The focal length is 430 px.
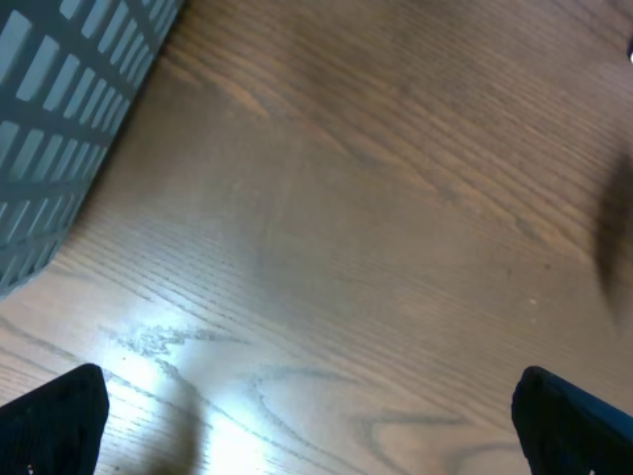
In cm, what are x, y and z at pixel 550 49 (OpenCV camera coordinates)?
(21.1, -17.0, 38.8)

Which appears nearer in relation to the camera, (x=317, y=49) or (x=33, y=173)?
(x=33, y=173)

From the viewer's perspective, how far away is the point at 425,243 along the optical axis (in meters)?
0.388

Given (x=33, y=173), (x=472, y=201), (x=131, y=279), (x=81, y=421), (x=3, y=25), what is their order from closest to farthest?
(x=81, y=421) → (x=3, y=25) → (x=33, y=173) → (x=131, y=279) → (x=472, y=201)

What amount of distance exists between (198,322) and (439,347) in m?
0.220

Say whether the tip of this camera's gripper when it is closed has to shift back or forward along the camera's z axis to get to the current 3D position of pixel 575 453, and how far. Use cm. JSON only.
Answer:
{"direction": "back", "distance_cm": 1.8}

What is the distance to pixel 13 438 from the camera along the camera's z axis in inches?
2.70

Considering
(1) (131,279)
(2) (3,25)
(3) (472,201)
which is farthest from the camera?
(3) (472,201)

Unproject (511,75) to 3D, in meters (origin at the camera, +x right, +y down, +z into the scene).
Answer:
(0.174, -0.145, 0.384)

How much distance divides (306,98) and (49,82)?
22.1 centimetres

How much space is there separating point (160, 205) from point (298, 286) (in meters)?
0.136

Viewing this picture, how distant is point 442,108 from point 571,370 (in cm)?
28.3

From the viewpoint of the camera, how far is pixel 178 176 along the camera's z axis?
1.158ft

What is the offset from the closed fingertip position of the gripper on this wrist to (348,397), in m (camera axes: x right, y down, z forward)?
(0.032, 0.113, 0.296)

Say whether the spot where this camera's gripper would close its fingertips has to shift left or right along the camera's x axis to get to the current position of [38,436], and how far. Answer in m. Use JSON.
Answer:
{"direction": "left", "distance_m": 0.047}

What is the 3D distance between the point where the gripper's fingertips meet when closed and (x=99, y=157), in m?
0.276

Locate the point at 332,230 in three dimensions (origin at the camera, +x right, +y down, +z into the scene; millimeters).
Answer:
(14, -6, 375)

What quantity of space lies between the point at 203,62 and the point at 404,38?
17.1 cm

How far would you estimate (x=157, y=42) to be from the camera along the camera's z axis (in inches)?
11.58

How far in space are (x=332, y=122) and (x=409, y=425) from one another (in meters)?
0.287

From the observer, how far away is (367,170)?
0.374 m

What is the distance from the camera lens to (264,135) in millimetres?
359

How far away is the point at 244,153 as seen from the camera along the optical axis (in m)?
0.358

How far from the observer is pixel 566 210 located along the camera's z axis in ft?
1.326

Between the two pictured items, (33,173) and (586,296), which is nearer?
(33,173)

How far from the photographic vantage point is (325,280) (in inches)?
14.89

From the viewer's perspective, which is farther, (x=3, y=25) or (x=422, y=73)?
(x=422, y=73)
